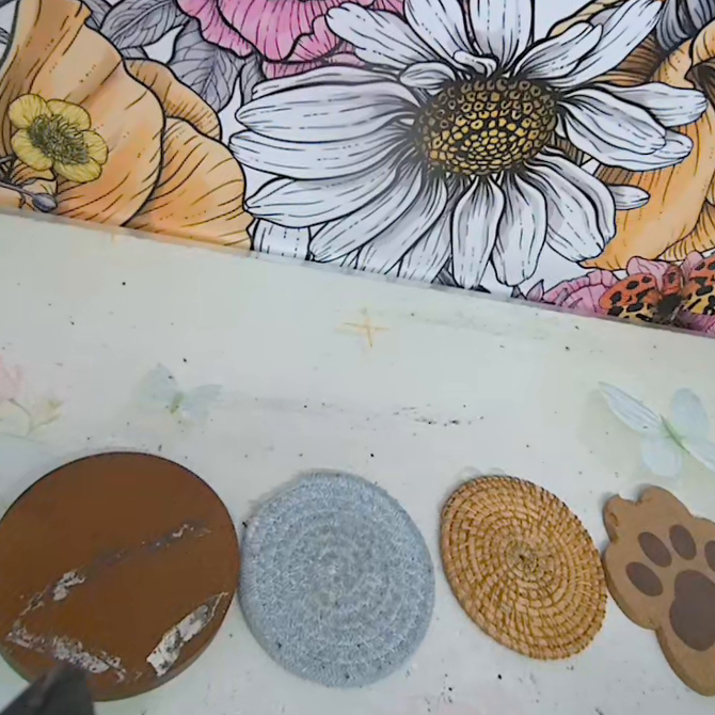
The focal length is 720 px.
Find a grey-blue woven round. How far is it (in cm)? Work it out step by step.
Pixel: (334, 558)
Edge pixels: (331, 685), (343, 473)
Apparent size = sqrt((343 - 331)^2 + (685 - 473)^2) = 212 px
Actual size: about 10.6 cm
Distance = focal length * actual size / apparent size = 720 * 10.6 / 212 = 36.0 cm
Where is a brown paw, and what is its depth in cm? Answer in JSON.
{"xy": [676, 563], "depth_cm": 46.1}
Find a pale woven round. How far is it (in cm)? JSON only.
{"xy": [526, 581], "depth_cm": 41.3}
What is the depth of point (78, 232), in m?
0.48
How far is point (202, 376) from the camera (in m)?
0.43
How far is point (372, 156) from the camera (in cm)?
52.0
